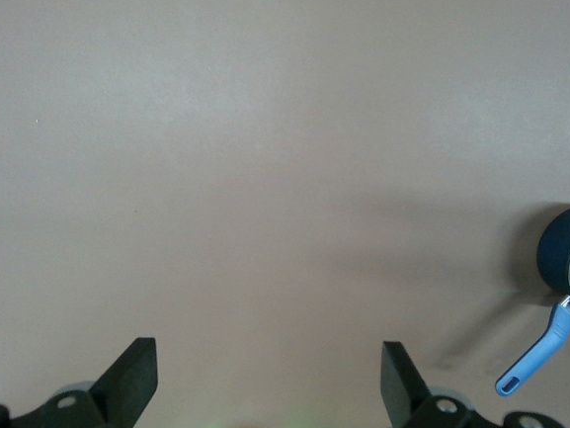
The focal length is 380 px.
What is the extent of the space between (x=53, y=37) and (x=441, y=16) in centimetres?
58.1

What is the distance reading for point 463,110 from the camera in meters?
0.58

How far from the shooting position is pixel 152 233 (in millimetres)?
635

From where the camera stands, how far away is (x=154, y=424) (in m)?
0.70

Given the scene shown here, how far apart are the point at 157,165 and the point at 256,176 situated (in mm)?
158

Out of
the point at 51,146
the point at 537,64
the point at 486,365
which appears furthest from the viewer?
the point at 486,365

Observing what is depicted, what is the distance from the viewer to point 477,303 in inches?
25.02

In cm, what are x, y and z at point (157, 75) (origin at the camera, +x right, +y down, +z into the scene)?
(-19.5, -21.1, 59.0)

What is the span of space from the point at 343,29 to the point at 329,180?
0.23 m

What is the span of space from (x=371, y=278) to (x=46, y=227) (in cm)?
54.7

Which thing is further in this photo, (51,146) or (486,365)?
(486,365)

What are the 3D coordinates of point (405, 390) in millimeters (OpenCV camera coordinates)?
(37, 54, 116)

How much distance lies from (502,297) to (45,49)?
82.9 cm

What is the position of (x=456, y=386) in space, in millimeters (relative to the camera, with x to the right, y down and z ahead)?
(305, 307, 664)

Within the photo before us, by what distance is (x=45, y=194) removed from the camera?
63.0 centimetres

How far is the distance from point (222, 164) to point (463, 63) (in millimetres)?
398

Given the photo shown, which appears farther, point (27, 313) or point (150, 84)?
point (27, 313)

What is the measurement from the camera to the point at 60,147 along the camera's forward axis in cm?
61.5

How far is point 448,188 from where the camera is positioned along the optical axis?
603 mm

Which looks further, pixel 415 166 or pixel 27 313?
pixel 27 313

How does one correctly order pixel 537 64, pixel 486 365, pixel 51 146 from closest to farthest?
pixel 537 64 < pixel 51 146 < pixel 486 365

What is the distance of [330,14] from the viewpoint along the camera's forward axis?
0.56m

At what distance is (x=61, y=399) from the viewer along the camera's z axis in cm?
10.3
